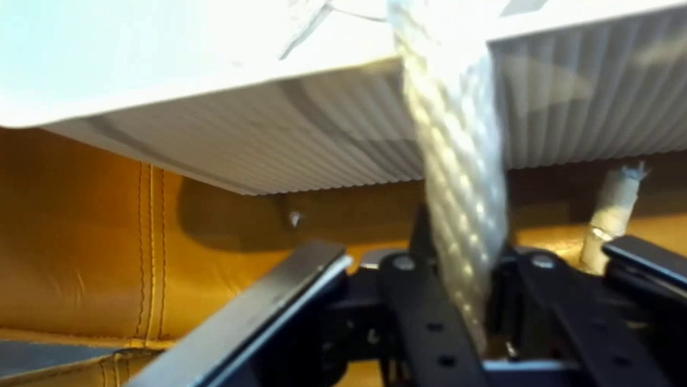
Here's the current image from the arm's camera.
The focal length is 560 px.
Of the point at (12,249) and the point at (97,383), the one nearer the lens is the point at (12,249).
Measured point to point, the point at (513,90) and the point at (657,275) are eight centimetres apart.
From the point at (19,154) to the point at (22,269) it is five centimetres.
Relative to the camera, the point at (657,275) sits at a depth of twelve centimetres.
